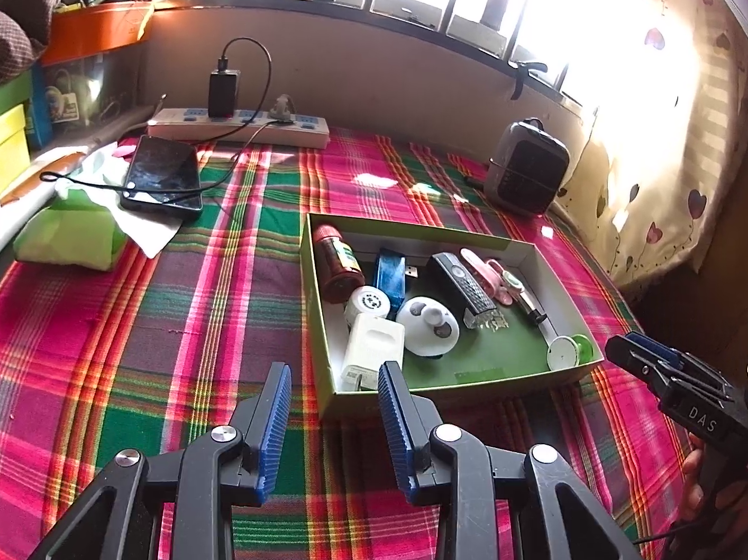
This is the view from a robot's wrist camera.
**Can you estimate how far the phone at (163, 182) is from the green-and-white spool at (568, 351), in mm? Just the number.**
377

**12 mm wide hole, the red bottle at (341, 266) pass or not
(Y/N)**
N

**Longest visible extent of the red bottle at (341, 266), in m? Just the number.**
0.057

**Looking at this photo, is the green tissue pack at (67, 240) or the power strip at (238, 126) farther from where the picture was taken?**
power strip

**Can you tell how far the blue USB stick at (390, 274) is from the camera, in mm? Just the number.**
236

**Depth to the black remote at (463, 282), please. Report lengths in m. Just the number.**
0.238

